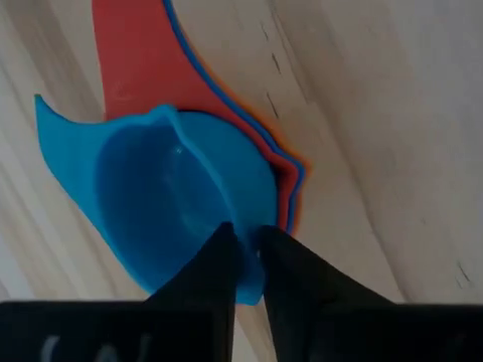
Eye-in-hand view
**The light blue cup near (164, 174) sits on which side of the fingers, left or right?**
left

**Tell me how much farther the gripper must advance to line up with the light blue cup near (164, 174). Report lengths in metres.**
0.031

